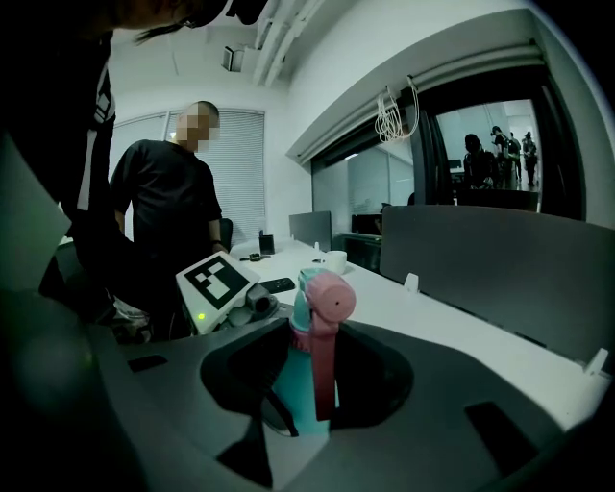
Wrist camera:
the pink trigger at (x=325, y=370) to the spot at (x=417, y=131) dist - 992 millimeters
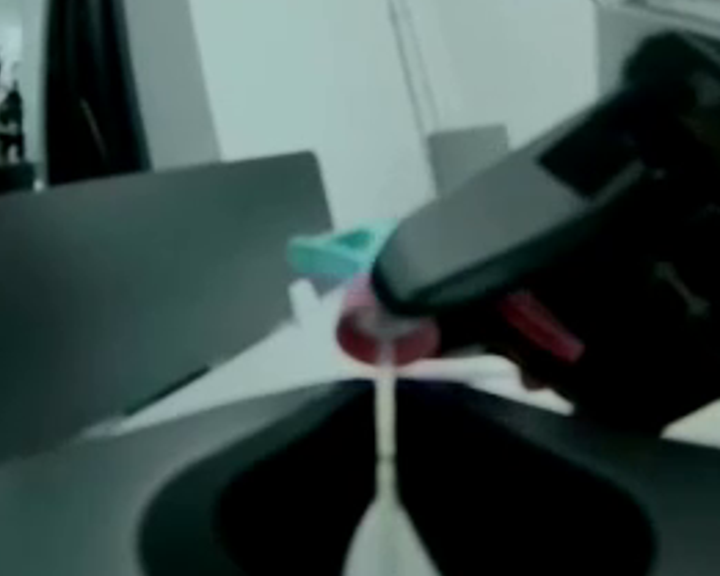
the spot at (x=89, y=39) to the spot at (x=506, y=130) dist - 1429 millimeters
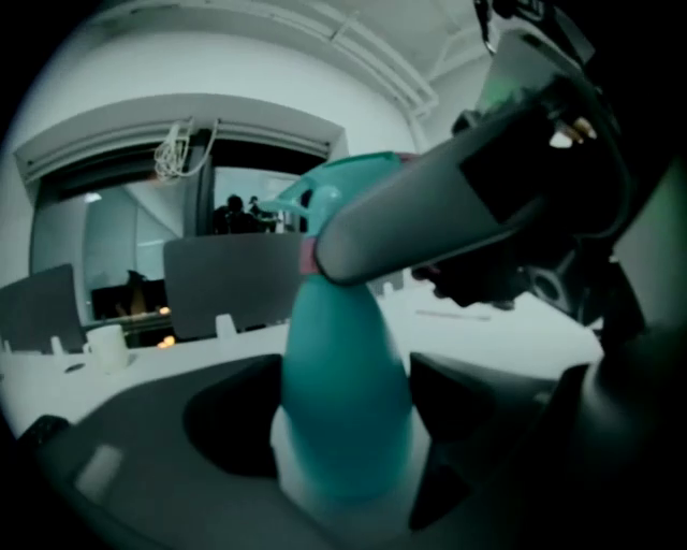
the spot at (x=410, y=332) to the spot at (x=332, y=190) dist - 288 millimeters
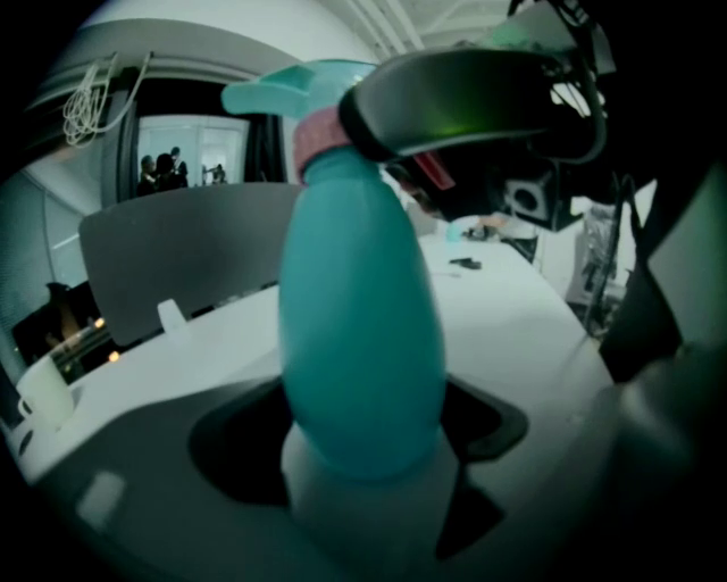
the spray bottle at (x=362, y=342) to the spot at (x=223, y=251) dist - 381 millimeters
